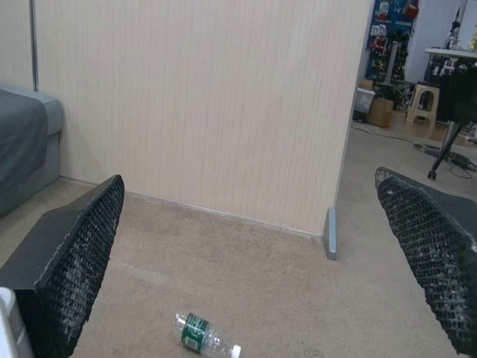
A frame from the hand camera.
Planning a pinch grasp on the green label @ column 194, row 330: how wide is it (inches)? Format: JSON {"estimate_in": 2}
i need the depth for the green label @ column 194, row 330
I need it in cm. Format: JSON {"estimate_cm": 75}
